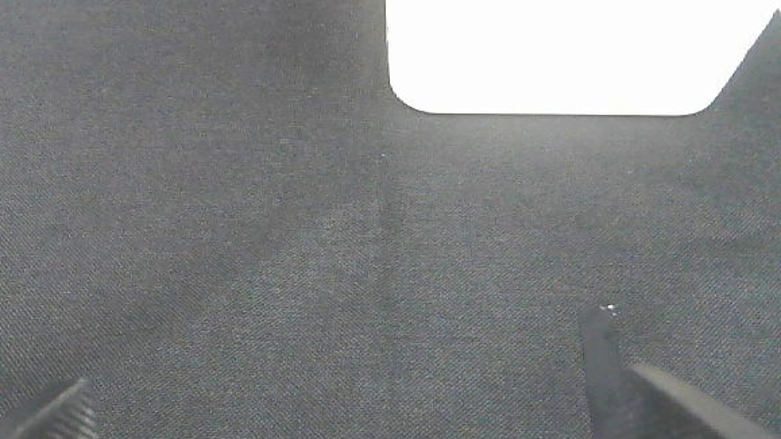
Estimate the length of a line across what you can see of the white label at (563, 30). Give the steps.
Real size ≈ 21.0 cm
Edges: (387, 30), (761, 30)
Size in the image = 761 − 387 = 374 px
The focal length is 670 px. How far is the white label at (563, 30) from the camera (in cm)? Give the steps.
Depth = focal length × real size ÷ size in the image = 670 × 21.0 ÷ 374 = 37.6 cm
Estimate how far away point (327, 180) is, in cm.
42.7
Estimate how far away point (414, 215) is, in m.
0.411
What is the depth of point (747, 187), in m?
0.425
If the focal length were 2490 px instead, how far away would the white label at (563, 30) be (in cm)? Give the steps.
Depth = focal length × real size ÷ size in the image = 2490 × 21.0 ÷ 374 = 139.8 cm
